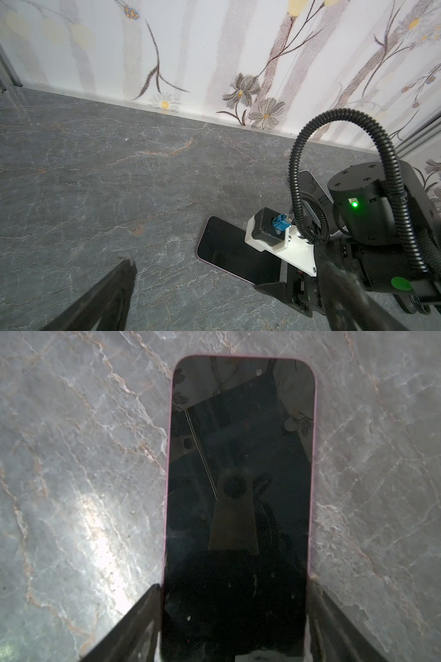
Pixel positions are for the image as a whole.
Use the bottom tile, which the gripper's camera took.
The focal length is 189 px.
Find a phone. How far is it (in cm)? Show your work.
Pixel: (241, 472)
Edges: (166, 507), (310, 513)
Size in the image = sqrt((310 - 166)^2 + (513 - 507)^2) = 144 px
True size ≈ 7.4 cm
Distance from the camera = focal length * true size / size in the image = 189 * 7.4 / 144 = 9.7 cm
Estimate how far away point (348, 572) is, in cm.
10.2
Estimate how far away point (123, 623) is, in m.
0.068
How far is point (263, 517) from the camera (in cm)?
9.7
